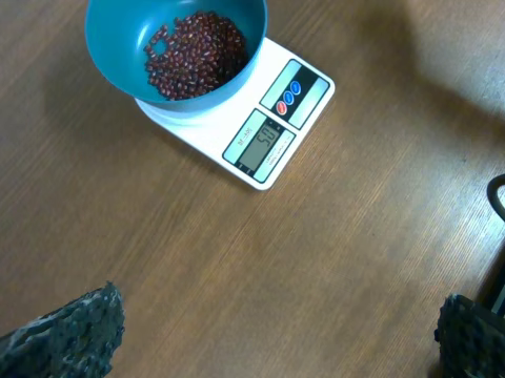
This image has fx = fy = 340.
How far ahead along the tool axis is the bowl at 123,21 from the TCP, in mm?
319

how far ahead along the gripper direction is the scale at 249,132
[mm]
297

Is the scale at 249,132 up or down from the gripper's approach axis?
down

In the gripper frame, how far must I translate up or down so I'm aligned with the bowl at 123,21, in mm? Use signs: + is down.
-75

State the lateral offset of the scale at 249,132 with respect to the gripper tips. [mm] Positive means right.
-41

